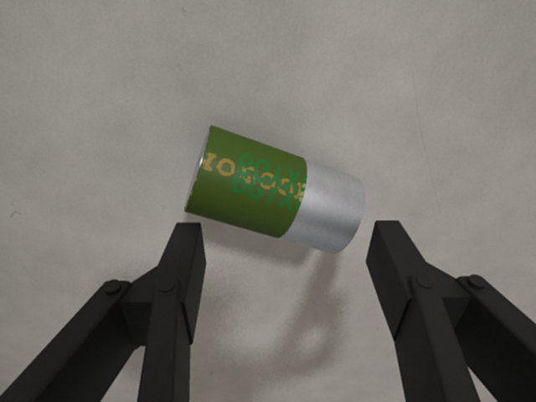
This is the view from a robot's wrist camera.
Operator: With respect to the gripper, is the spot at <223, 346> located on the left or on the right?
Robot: Left, no doubt.
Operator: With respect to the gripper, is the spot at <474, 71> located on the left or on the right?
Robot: Right, no doubt.
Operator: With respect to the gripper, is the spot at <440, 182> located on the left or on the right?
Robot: Right, no doubt.
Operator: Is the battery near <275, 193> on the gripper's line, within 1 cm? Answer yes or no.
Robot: No.
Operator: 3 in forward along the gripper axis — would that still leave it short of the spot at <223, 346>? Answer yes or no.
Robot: No.
